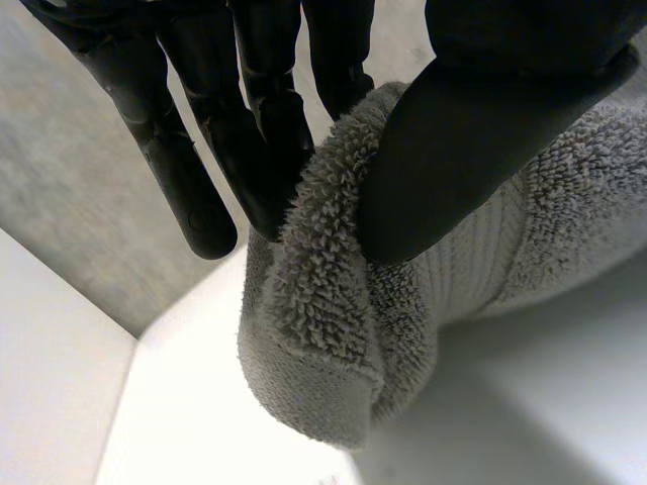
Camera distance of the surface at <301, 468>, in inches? It's roughly 10.6 inches from the lens.
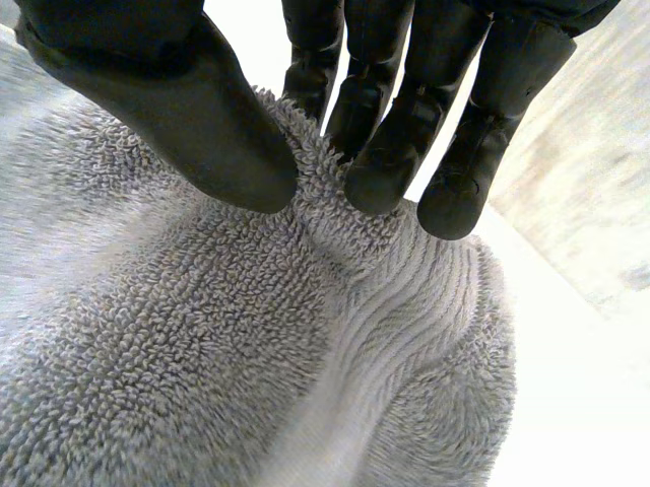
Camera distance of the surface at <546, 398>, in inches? It's roughly 12.8 inches from the lens.
